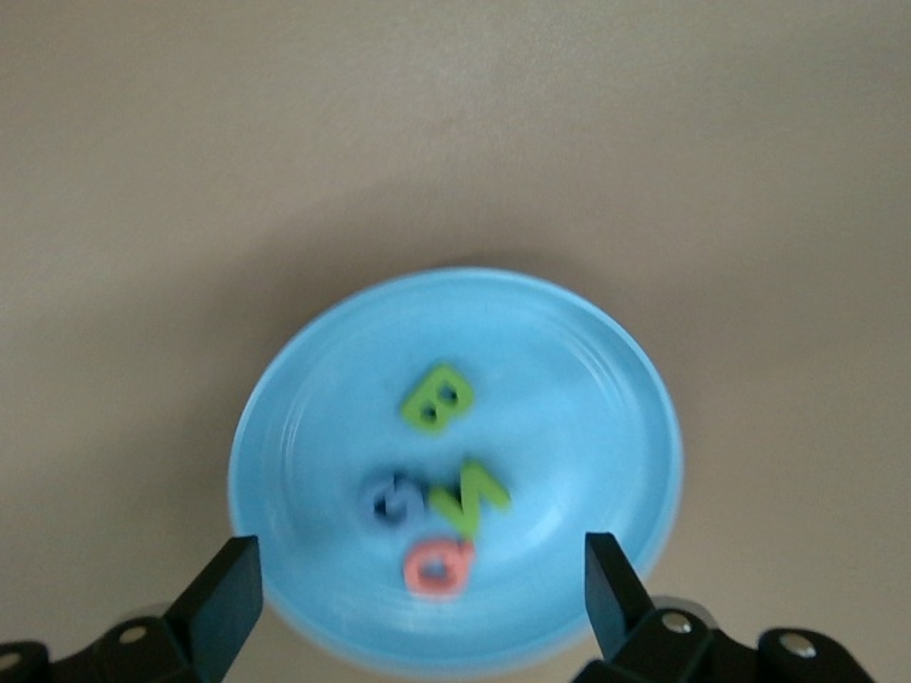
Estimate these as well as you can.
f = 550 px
Straight-line range from the fingertips to the blue plate located at [571, 420]: 11.5 cm.
